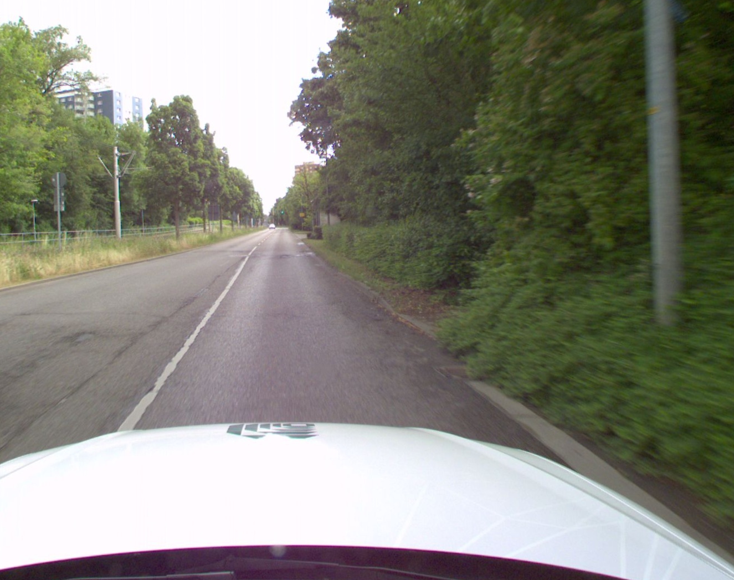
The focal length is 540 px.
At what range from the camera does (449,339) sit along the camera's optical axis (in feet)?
22.6

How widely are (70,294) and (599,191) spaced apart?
10.5 meters

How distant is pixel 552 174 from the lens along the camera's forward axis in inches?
229

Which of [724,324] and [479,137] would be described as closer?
[724,324]

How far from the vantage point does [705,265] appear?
443 cm

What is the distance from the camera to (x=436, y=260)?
10062 millimetres

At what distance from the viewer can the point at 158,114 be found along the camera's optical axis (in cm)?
3486

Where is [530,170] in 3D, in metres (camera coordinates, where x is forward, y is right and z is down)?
(5.42, 1.49, -1.14)

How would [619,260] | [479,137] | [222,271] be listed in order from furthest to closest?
[222,271] → [479,137] → [619,260]

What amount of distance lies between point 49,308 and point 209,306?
3006mm

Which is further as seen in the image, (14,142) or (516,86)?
(14,142)

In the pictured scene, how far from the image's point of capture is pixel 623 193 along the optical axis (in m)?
5.34

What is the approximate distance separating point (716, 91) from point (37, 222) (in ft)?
175

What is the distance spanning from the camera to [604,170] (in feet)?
18.8

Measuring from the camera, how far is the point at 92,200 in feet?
188

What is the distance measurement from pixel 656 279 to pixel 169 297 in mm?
9035

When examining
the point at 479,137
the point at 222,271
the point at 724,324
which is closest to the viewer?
the point at 724,324

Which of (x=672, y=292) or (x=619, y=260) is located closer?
(x=672, y=292)

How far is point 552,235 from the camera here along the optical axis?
6.06m

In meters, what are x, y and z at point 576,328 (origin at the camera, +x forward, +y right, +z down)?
(4.96, 1.67, 0.28)

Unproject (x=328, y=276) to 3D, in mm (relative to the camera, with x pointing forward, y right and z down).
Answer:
(15972, -1256, -427)

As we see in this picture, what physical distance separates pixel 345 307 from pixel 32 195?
1617 inches

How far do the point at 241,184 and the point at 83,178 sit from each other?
971 inches
